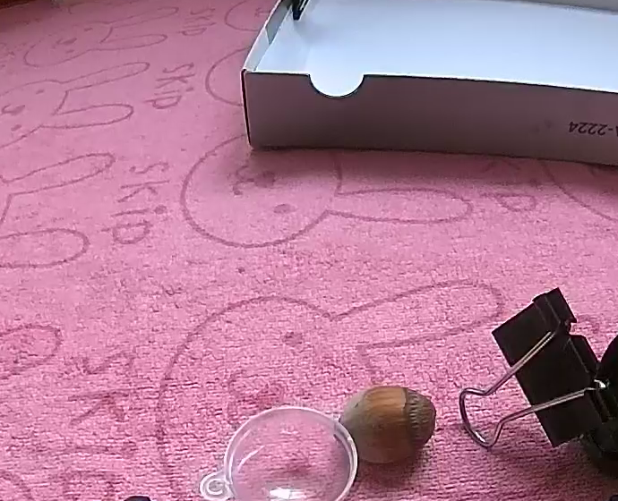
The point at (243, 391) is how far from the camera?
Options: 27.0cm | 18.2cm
18.2cm
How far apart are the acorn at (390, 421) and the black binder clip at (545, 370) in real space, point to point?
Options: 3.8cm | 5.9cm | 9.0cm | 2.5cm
3.8cm
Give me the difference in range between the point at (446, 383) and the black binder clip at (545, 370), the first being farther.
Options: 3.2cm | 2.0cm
3.2cm
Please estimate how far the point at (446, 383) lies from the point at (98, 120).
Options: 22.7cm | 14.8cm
22.7cm
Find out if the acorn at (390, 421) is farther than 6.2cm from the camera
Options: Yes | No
Yes
